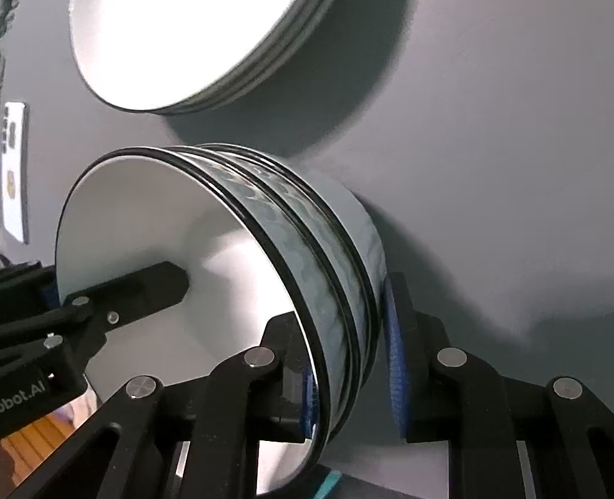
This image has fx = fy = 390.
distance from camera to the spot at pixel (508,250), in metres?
roughly 0.145 metres
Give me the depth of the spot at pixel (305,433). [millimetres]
roughly 68 millimetres
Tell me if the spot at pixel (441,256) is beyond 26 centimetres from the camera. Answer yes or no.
no
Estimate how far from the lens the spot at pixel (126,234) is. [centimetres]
roughly 12.8 centimetres
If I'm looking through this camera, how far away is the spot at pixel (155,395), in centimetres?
roughly 7.0 centimetres
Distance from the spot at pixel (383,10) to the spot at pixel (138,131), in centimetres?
roughly 16.7 centimetres
